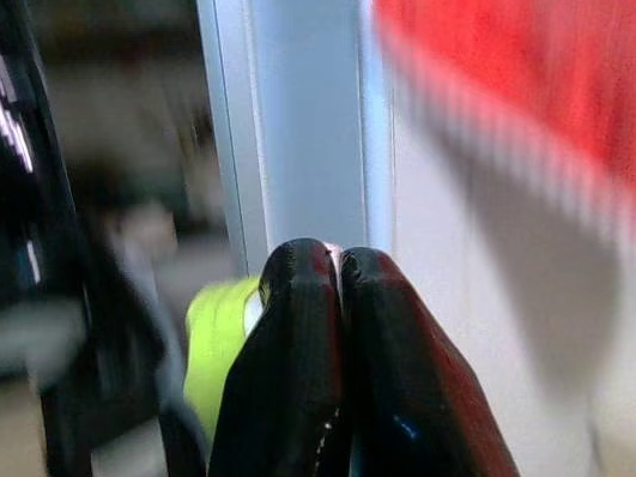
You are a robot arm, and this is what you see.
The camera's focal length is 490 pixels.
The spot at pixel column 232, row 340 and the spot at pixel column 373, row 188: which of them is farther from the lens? the spot at pixel column 373, row 188
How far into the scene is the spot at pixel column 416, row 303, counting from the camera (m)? approximately 0.073 m
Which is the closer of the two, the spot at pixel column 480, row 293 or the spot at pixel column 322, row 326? the spot at pixel column 322, row 326
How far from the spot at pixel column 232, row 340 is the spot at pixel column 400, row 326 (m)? approximately 0.041 m
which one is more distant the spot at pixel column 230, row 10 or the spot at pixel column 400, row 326 the spot at pixel column 230, row 10
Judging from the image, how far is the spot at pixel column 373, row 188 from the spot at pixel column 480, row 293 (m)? approximately 0.108 m
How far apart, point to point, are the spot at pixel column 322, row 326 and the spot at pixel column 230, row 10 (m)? approximately 0.336 m
